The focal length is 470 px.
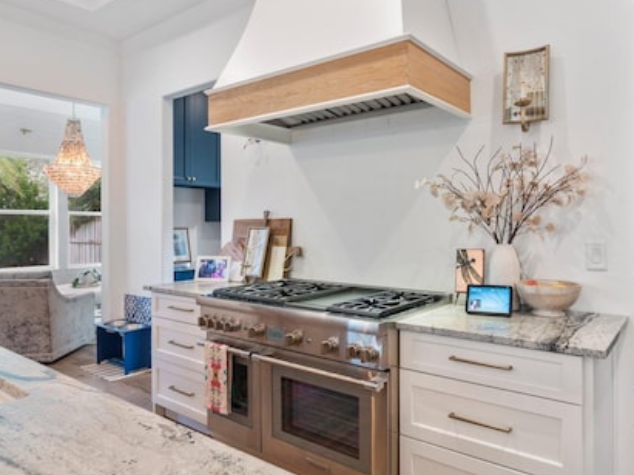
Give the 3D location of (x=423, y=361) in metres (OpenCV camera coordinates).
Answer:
(0.41, 0.47, 1.76)

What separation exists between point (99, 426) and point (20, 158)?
7054mm

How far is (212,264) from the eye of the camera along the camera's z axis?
334cm

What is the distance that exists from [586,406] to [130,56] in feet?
14.3

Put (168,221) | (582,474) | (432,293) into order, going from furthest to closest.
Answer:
(168,221)
(432,293)
(582,474)

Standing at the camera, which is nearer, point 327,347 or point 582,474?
point 582,474

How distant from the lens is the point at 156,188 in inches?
160

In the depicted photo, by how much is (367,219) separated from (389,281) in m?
0.37

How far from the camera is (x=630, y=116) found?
71.6 inches

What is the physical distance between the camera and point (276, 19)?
7.91 feet

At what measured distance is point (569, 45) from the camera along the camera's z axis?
6.45 feet

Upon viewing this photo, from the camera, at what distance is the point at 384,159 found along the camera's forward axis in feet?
8.40

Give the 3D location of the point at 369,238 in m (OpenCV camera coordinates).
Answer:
(0.30, 0.00, 2.65)

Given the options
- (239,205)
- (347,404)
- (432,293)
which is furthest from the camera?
(239,205)

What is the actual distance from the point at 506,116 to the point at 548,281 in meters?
0.77

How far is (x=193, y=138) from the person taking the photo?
5150 mm

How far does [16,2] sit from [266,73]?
255 centimetres

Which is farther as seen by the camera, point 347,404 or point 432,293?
point 432,293

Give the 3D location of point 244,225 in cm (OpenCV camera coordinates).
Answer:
(-48, -8, 328)

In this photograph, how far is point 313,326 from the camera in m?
2.00

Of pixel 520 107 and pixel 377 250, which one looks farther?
pixel 377 250

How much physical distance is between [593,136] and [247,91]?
1.65 meters

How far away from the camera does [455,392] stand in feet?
5.49
